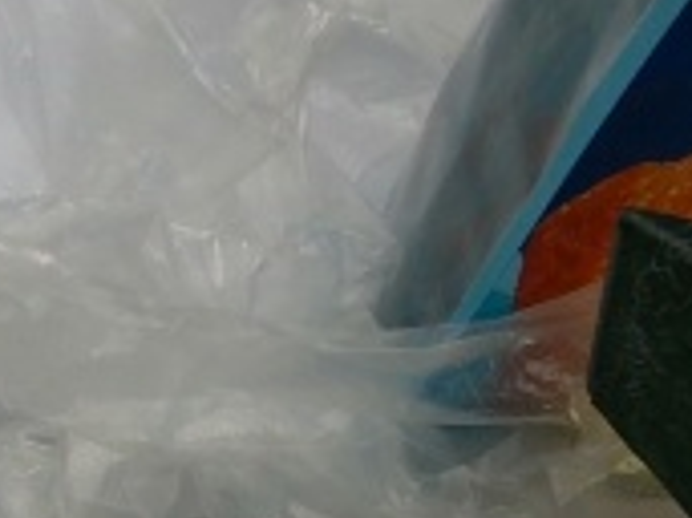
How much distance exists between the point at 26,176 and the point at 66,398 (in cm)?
7.6

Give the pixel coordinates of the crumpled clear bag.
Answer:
(171,261)

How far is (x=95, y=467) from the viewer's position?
0.570 feet

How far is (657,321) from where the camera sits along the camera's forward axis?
98 millimetres

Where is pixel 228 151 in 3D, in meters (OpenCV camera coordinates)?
(-0.032, -0.029, 0.236)

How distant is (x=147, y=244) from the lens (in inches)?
8.31

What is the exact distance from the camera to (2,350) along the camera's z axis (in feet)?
0.599

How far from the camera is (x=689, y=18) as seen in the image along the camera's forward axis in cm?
12.4

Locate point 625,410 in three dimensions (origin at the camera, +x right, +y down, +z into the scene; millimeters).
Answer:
(31, 17, 104)

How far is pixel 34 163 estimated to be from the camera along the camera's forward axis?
23.2 cm

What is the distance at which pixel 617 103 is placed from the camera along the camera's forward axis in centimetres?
13.3

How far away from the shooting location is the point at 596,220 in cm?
14.1
